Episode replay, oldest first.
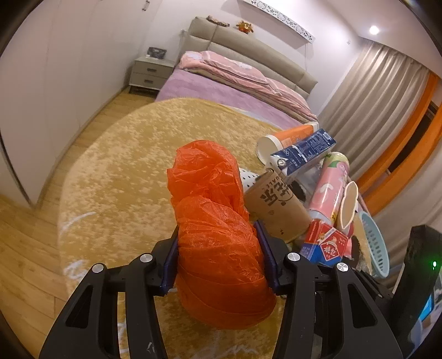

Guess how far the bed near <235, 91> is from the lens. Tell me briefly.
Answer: 1.27 m from the camera.
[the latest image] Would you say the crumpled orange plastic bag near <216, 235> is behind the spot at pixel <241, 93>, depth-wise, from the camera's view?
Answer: no
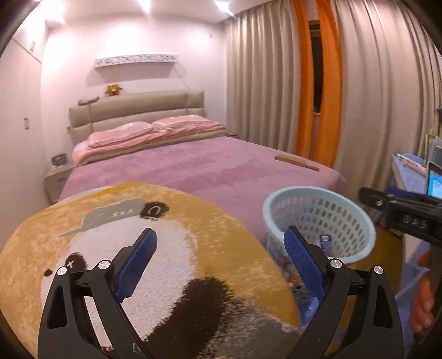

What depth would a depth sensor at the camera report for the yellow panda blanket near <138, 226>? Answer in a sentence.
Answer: I'd estimate 0.24 m.
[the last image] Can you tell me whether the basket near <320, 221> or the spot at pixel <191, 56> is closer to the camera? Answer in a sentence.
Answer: The basket near <320, 221> is in front.
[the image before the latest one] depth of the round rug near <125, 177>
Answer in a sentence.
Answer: I'd estimate 0.16 m.
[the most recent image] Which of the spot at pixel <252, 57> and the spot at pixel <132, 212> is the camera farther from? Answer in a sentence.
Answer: It's the spot at pixel <252, 57>.
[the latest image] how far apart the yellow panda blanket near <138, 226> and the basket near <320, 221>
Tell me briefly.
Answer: 0.45 m
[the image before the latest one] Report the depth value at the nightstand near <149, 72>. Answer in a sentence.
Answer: The depth is 1.46 m.
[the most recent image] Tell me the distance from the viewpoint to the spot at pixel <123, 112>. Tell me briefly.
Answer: 1.65 m or so.
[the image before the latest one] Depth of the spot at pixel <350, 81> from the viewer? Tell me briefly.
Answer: Somewhere near 1.67 m.
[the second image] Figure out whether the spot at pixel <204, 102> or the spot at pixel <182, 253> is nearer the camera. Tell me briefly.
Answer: the spot at pixel <182, 253>
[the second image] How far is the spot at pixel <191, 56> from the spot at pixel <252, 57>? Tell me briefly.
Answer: approx 0.92 m
